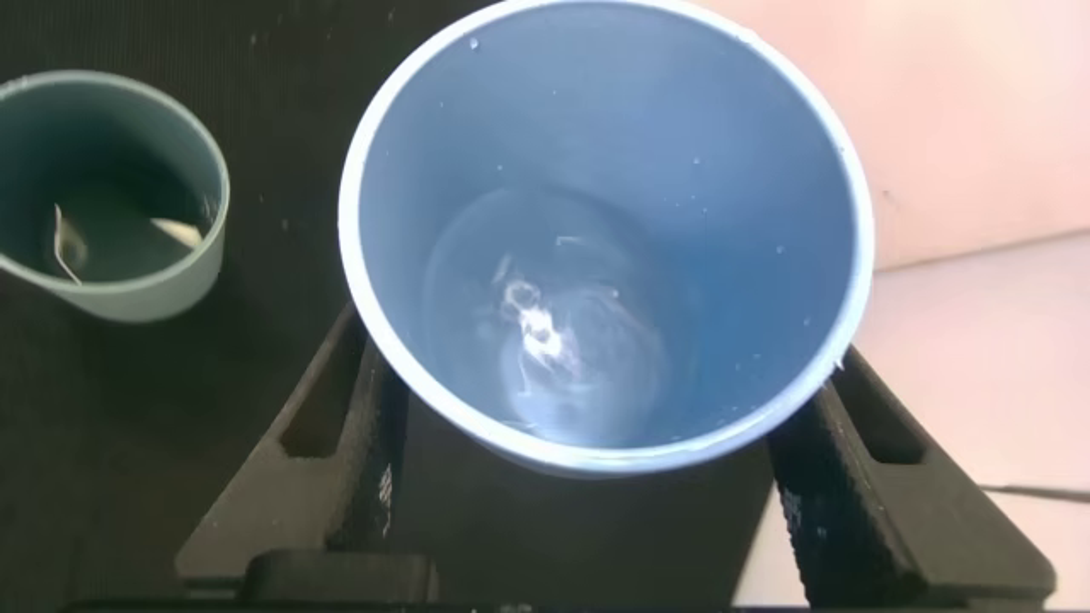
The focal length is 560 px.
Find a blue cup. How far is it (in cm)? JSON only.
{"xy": [607, 227], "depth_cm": 13.2}
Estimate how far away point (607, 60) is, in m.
0.102
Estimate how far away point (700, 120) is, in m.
0.106
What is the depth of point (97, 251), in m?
0.241
